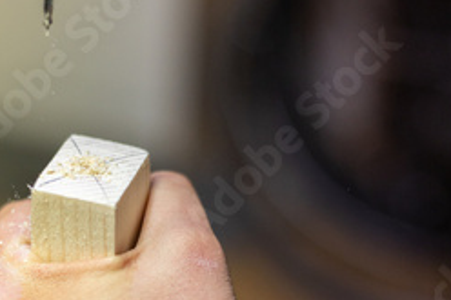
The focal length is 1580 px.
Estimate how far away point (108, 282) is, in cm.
48.4
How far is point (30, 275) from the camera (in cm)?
49.3
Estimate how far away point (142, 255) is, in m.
0.496
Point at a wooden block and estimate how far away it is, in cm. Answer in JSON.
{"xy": [90, 200], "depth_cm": 48.1}
